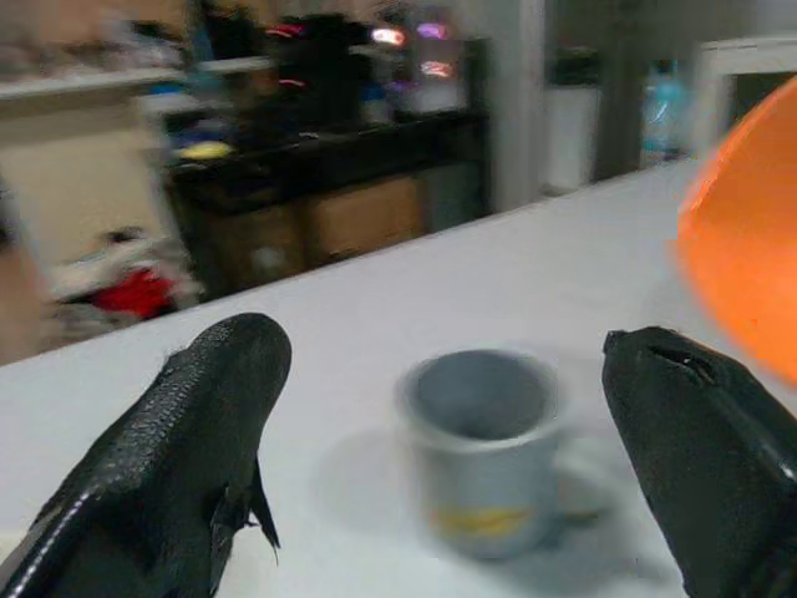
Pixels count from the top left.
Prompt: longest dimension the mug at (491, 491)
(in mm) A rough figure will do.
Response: 106 millimeters

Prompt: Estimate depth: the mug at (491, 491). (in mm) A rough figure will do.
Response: 228 millimeters

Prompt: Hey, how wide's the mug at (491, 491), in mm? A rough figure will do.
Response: 68 millimeters

